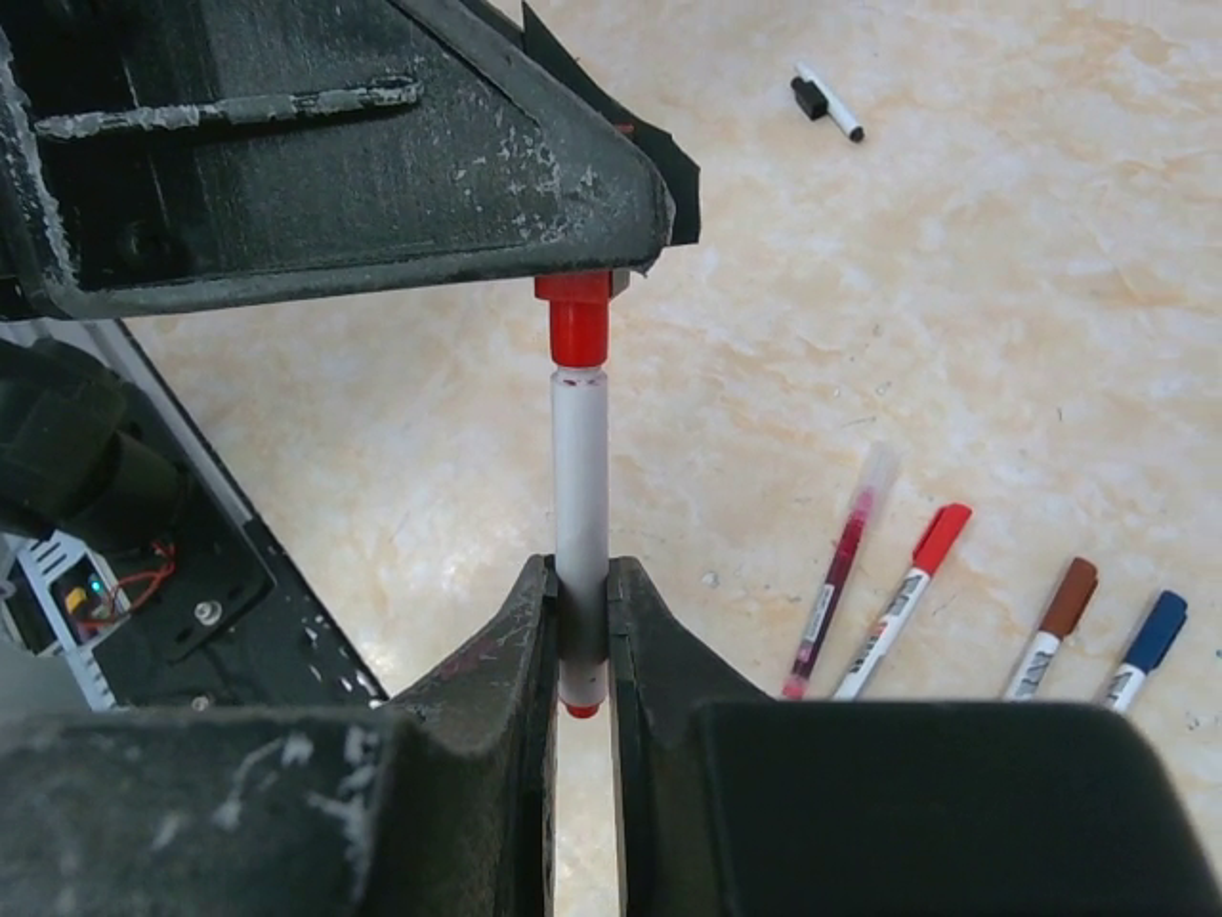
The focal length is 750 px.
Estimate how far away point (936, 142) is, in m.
0.480
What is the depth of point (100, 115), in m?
0.096
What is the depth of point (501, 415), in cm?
45.0
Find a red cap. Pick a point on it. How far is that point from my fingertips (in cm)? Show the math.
Where the fingertips would meet: pixel (592, 566), depth ≈ 14.9 cm
Red cap: pixel (951, 516), depth ≈ 37.3 cm
Ahead = object depth - fingertip depth = 37.3 - 14.9 = 22.4 cm
Right of the fingertips ≈ 17.4 cm
Down from the fingertips ≈ 0.6 cm
Distance = sqrt(ahead^2 + right^2 + down^2) = sqrt(22.4^2 + 17.4^2 + 0.6^2) = 28.4 cm
